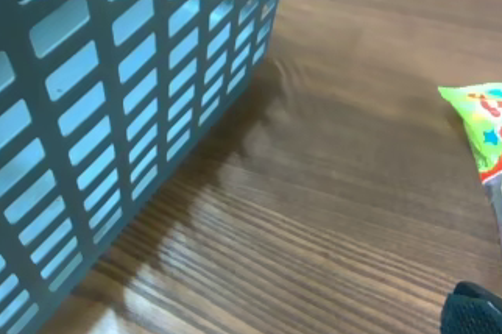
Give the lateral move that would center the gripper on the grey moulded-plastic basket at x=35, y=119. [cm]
My estimate is 5.5 centimetres to the left.
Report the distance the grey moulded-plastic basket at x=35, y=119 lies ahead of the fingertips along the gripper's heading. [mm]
The grey moulded-plastic basket at x=35, y=119 is 98 millimetres ahead.
